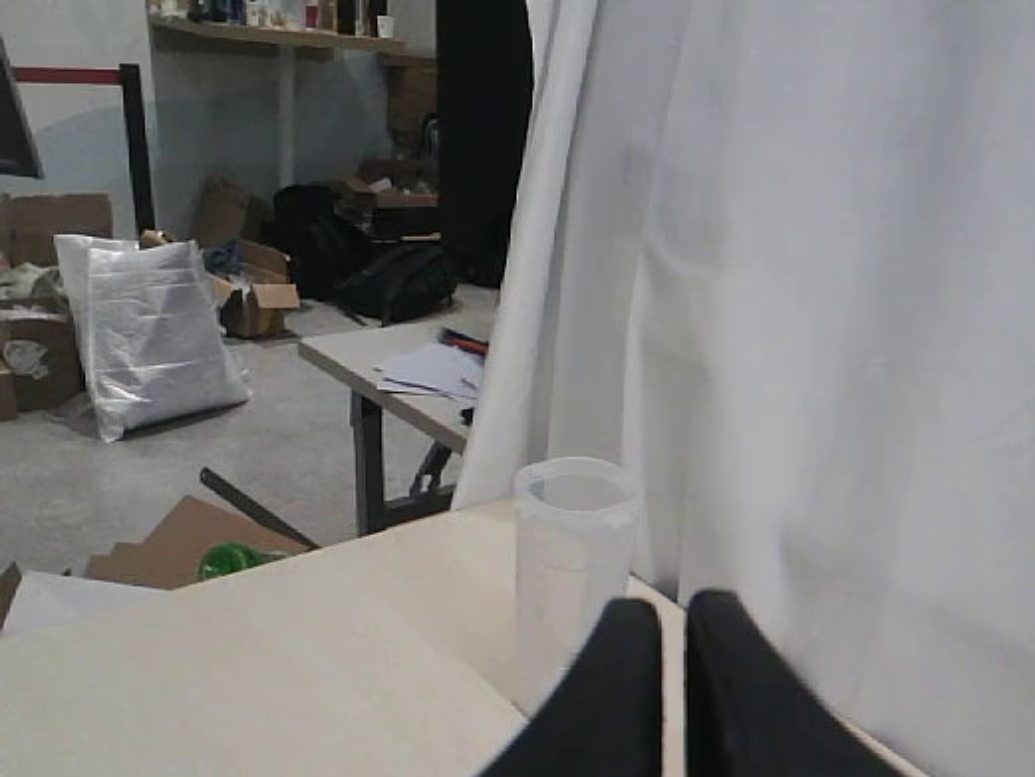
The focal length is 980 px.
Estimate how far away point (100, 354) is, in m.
2.952
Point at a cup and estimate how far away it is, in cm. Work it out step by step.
Location: (577, 585)
Edges: (516, 585), (623, 586)
Size in the image = √((623 - 516)² + (586 - 585)²) = 107 px
True size ≈ 7.1 cm
Depth = focal length × true size / size in the image = 980 × 7.1 / 107 = 65.0 cm
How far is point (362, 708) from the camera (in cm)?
67.6
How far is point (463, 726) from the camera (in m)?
0.670
